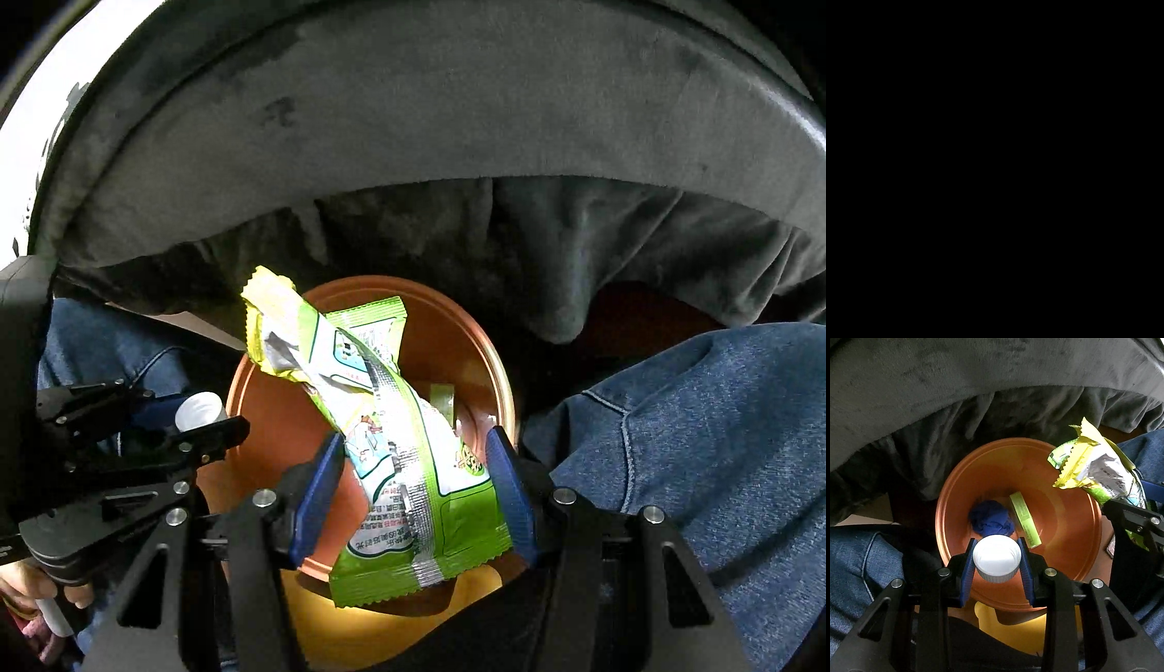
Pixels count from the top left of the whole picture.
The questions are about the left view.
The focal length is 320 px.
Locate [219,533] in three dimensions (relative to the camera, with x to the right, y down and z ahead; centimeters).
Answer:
(-5.1, 4.5, 6.2)

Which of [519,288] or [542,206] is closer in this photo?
[542,206]

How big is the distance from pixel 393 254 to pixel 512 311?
0.335 feet

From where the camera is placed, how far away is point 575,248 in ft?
0.489

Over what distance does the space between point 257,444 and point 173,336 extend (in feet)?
0.476

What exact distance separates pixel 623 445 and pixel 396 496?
106 mm

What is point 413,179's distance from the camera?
142mm

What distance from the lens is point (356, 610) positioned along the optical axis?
0.236 meters

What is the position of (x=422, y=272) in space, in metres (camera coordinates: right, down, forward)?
(0.004, -0.064, 0.232)

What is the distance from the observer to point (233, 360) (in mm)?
346

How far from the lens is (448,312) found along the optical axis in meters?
0.229

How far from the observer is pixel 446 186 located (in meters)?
0.146

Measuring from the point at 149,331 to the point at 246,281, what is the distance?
0.449 feet

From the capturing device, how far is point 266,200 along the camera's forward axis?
0.160m

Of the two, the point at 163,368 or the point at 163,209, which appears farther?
the point at 163,368

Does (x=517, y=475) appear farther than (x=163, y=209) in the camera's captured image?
No

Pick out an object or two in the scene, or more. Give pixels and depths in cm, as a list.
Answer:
- green wrapper (402, 464): 10.1 cm

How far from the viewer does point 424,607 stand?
0.867 feet
